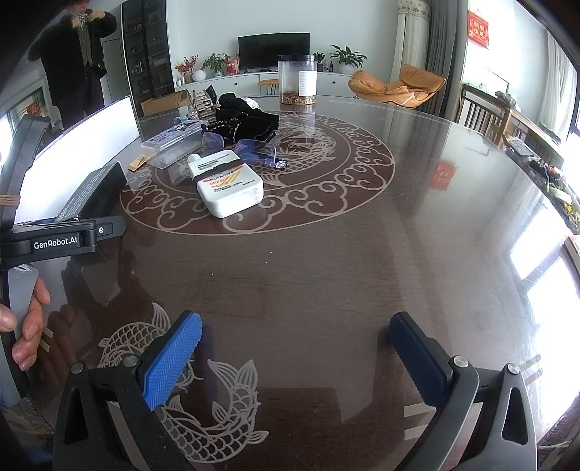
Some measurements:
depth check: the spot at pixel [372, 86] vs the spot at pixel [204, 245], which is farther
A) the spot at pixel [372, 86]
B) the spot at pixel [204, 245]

A

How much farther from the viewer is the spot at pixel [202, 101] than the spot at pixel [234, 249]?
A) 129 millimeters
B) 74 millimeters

A

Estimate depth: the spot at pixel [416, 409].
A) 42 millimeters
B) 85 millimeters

B

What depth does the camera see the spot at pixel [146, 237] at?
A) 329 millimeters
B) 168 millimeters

B

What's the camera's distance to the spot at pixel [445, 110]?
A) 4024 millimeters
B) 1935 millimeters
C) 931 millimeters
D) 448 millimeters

B

